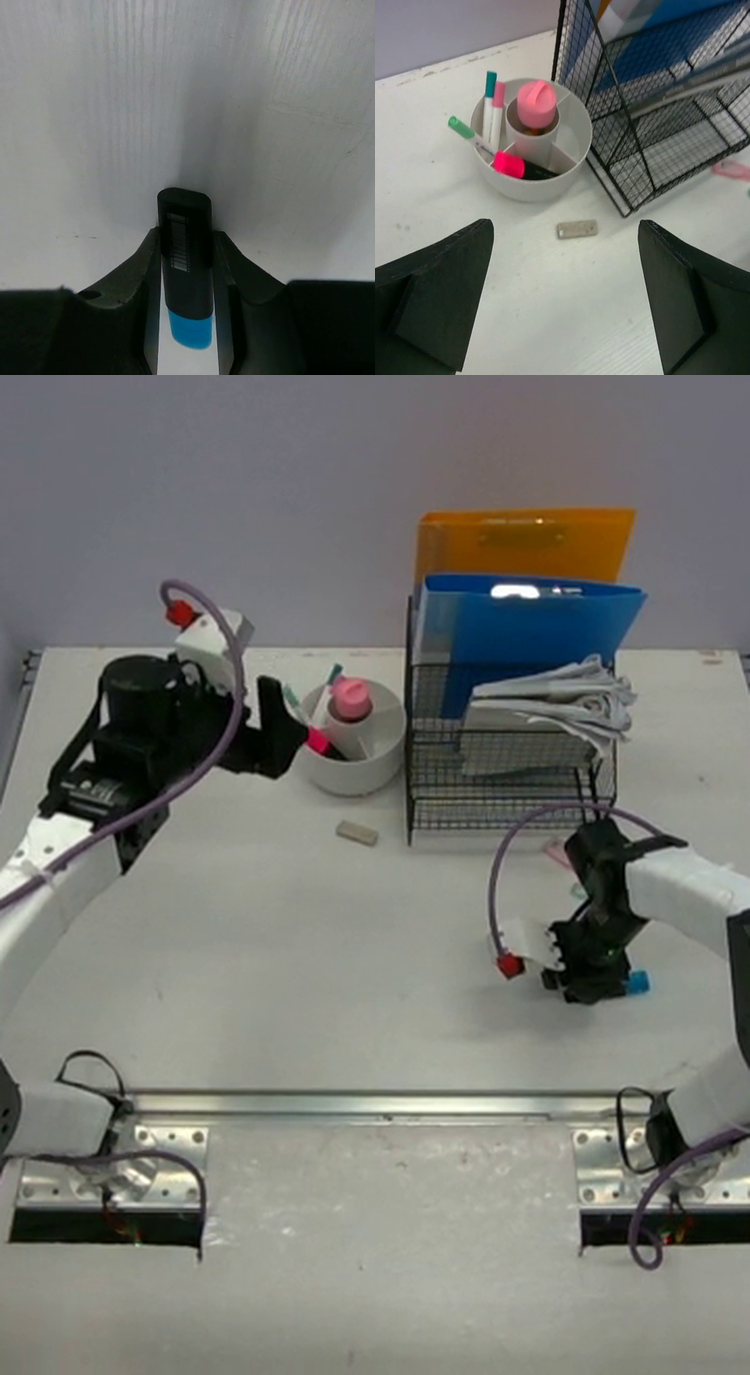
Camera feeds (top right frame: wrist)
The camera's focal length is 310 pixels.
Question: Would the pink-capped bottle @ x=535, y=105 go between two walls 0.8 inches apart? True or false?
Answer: False

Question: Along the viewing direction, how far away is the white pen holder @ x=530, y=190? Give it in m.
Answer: 0.38

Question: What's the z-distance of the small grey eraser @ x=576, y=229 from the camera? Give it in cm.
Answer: 42

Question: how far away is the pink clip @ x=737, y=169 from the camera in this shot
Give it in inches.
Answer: 20

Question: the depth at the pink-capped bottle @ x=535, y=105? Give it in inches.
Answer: 12

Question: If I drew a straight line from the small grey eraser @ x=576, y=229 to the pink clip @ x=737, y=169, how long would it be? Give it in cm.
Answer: 29

